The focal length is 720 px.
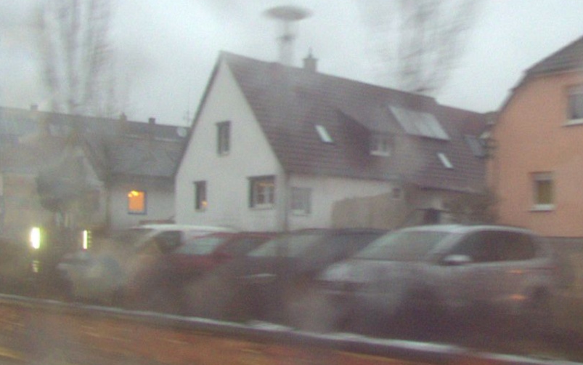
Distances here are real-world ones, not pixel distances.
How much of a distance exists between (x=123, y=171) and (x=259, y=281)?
12864mm

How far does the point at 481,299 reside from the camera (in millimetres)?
6368

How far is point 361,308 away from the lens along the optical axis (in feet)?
23.1

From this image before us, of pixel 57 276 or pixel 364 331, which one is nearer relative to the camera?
pixel 364 331

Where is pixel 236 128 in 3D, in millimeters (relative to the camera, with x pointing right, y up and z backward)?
(-2275, 2223, -31475)

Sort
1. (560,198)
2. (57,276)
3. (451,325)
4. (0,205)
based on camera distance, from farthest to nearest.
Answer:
(0,205)
(560,198)
(57,276)
(451,325)

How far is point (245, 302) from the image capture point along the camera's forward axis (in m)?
8.58

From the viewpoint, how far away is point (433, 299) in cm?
690

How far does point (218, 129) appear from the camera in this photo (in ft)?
107

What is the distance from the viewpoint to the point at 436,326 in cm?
679

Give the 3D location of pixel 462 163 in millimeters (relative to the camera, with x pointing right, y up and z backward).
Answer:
(9063, 985, -37827)

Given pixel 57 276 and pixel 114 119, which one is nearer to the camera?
pixel 57 276

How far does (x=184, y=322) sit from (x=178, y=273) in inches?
35.5

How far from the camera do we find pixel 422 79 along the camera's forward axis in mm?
7231

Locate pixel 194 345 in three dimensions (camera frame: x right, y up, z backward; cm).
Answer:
(-106, -175, -809)

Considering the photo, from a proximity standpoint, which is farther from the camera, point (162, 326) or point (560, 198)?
point (560, 198)

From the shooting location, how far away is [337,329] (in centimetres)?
709

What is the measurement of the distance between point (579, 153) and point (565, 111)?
146 centimetres

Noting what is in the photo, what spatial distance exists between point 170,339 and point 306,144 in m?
23.2

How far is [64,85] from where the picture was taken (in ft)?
41.7

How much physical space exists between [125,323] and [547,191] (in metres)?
17.5

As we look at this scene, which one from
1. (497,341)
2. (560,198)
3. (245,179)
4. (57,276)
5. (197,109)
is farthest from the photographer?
(197,109)

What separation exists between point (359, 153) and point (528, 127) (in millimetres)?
10575
